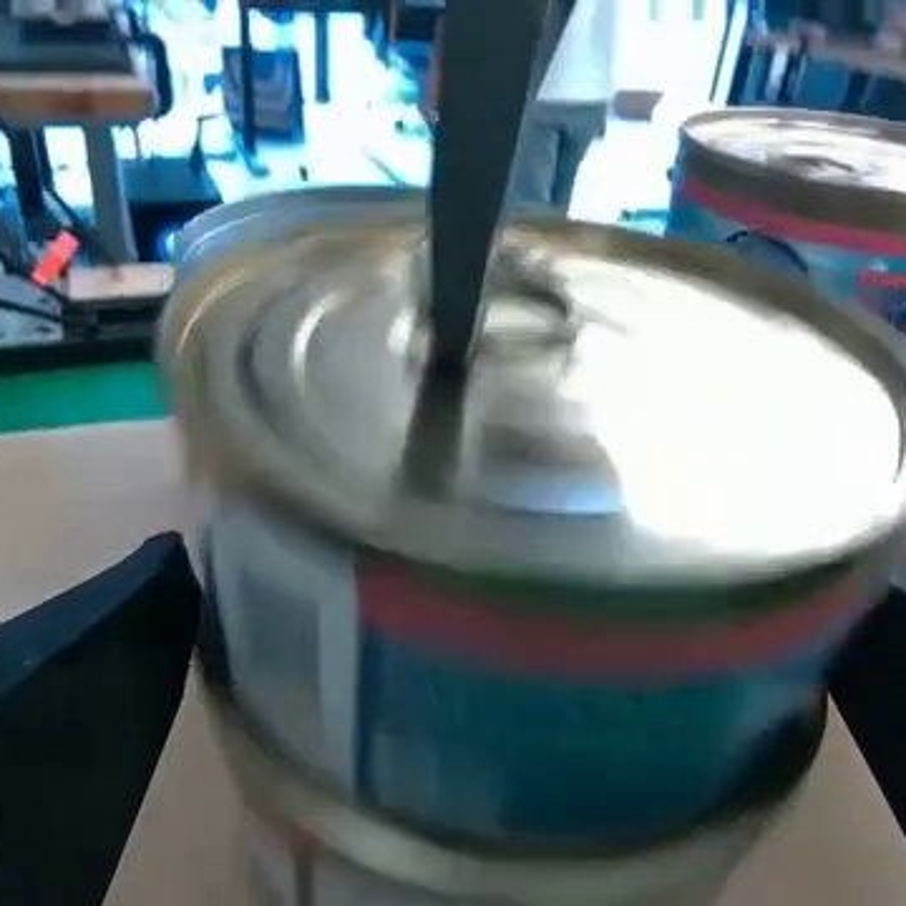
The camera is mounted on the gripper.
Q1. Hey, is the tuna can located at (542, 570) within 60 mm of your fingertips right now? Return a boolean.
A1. true

